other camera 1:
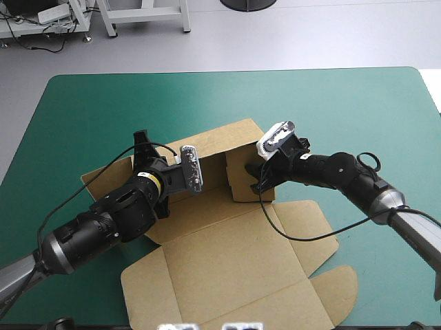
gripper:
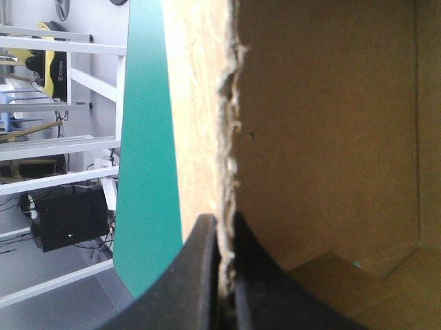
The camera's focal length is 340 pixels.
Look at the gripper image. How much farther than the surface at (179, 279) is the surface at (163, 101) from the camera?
42.2 cm
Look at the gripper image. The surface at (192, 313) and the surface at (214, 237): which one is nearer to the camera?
The surface at (192, 313)
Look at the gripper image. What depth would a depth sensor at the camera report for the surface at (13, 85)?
326.0 cm
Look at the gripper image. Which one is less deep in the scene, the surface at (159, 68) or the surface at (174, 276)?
The surface at (174, 276)
